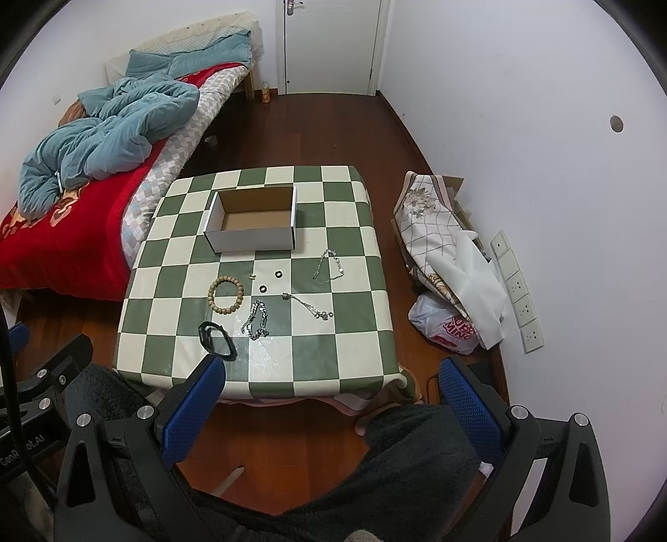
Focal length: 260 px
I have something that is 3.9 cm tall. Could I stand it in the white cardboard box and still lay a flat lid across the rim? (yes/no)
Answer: yes
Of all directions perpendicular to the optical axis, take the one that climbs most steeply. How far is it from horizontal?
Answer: 32°
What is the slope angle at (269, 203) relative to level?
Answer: 86°
